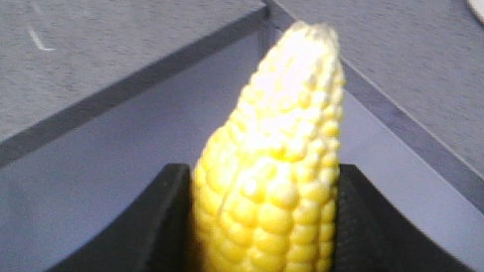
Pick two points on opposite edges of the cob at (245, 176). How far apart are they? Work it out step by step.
Actual size ≈ 3.2 cm
Edge pixels: (193, 174), (336, 182)
Size in the image = √((336 - 193)² + (182 - 174)²) = 143 px
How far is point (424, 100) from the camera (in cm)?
54.2
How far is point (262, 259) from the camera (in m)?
0.099
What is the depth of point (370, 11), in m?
0.629
